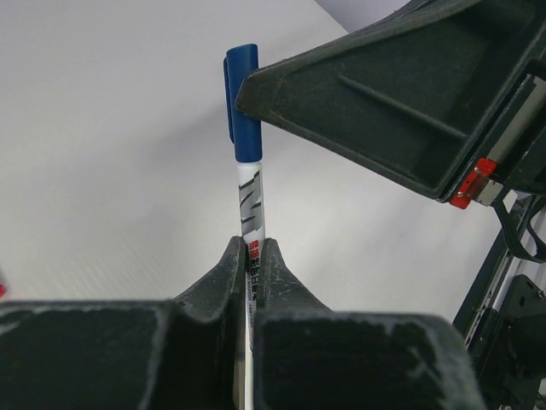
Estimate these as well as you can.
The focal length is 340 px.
### nearer the camera? the point at (462, 66) or the point at (420, 274)
the point at (462, 66)

### Give the depth of the point at (430, 73) relative to the camera. [centimeters]
11.2 cm

### The point at (362, 289) — depth? [centimeters]
36.6 cm

### How far into the scene is the point at (142, 294), counting from the camera? [centimeters]
28.9 cm

